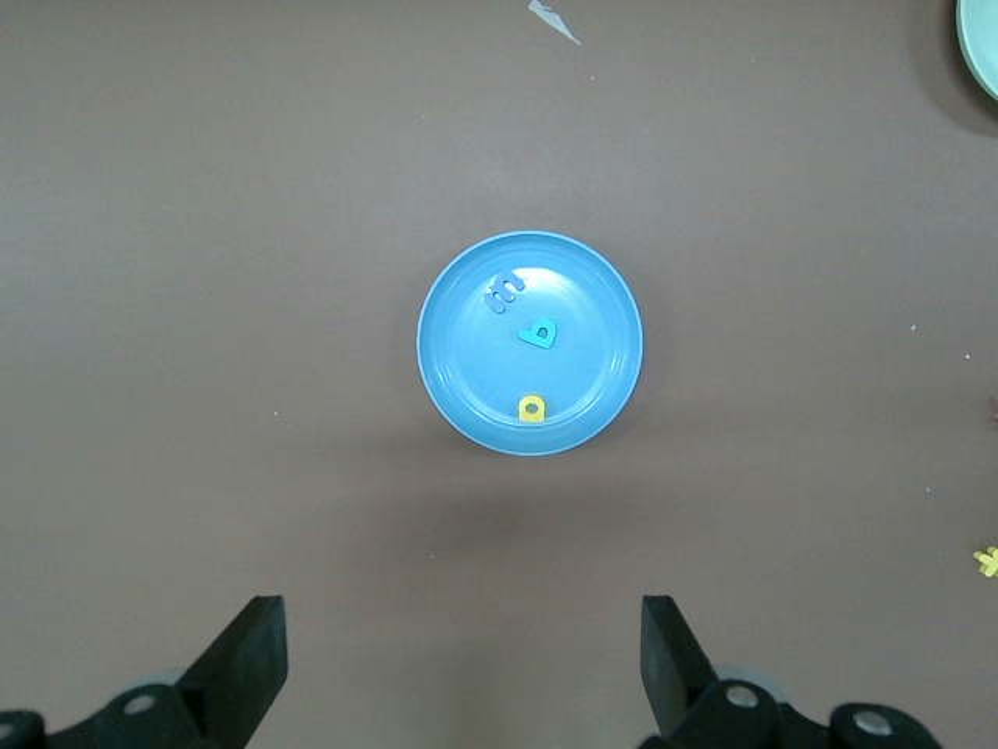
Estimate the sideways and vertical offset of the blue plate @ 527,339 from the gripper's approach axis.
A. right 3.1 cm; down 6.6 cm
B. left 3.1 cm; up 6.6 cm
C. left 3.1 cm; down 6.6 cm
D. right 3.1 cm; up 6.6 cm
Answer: D
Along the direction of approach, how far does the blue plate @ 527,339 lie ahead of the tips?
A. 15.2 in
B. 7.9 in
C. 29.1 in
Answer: A
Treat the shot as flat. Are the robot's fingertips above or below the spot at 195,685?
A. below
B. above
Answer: B
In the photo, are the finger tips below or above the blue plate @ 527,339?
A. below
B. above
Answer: A
